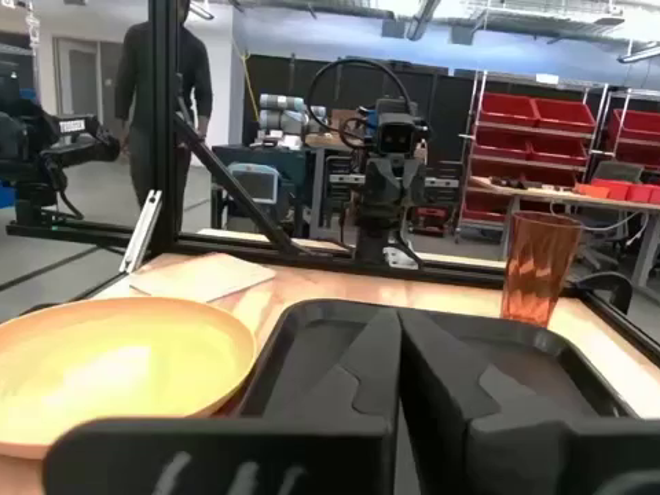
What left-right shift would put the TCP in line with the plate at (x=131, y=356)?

232 mm to the left.

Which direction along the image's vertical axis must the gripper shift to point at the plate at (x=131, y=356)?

Down.

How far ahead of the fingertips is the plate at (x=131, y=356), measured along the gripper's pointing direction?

281 mm.

